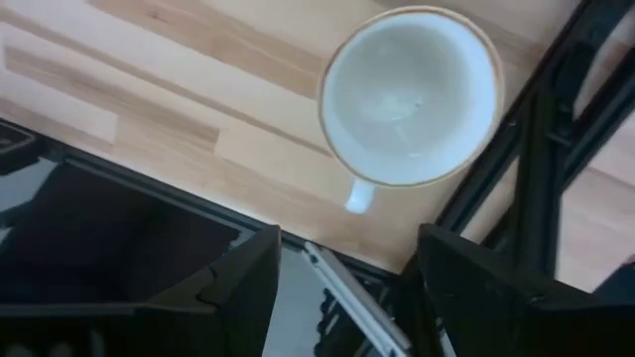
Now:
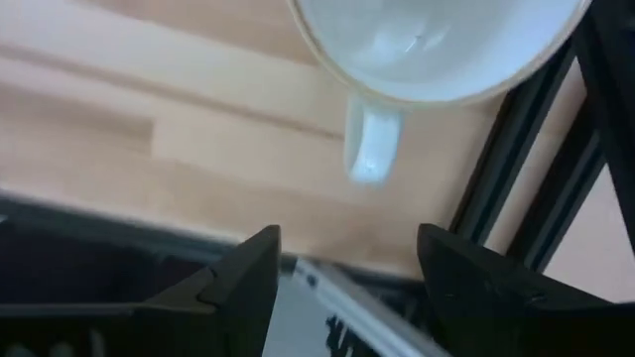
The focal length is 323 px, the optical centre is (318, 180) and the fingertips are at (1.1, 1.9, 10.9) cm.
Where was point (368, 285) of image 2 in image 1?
[354, 270]
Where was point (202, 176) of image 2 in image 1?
[247, 172]
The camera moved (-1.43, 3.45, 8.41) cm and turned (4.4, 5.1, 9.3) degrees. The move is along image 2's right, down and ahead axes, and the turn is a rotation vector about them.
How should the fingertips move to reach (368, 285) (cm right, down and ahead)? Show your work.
Same point in image 1: (354, 270)
Lens distortion: small
Without the rotation = (354, 270) rotated by (-4.4, -5.1, -9.3) degrees = (342, 292)
Parallax in x = 342 − 368 = -26 px
Pixels from centre = 342 − 318 = 24 px
Depth = (focal length × move right − pixels from centre × move ahead) ÷ parallax = (323 × (-1.43) − 24 × 8.41) ÷ (-26) = (-461.89 − 201.84) ÷ (-26) = -663.73 ÷ (-26) = 25.5 cm
Right of the camera = (x − centre x) × depth ÷ focal length = (368 − 318) × 25.5 ÷ 323 = 3.9 cm
Down from the camera = (y − centre y) × depth ÷ focal length = (285 − 180) × 25.5 ÷ 323 = 8.3 cm
Offset = (right, down, depth) − fingertips = (3.9, 8.3, 25.5) − (1.1, 1.9, 10.9) = (2.8, 6.4, 14.6) cm
Between the fingers? no
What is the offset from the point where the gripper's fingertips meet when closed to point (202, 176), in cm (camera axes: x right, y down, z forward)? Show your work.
Same point in image 1: (247, 172)
Lens distortion: small
Without the rotation = (247, 172) rotated by (-4.4, -5.1, -9.3) degrees = (218, 211)
Parallax in y = 211 − 176 = 35 px
Pixels from centre = 211 − 180 = 31 px
Depth = (focal length × move down − pixels from centre × move ahead) ÷ parallax = (323 × 3.45 − 31 × 8.41) ÷ 35 = (1114.35 − 260.71) ÷ 35 = 853.64 ÷ 35 = 24.4 cm
Right of the camera = (x − centre x) × depth ÷ focal length = (202 − 318) × 24.4 ÷ 323 = -8.8 cm
Down from the camera = (y − centre y) × depth ÷ focal length = (176 − 180) × 24.4 ÷ 323 = -0.3 cm
Offset = (right, down, depth) − fingertips = (-8.8, -0.3, 24.4) − (1.1, 1.9, 10.9) = (-9.9, -2.2, 13.5) cm
Between the fingers? no
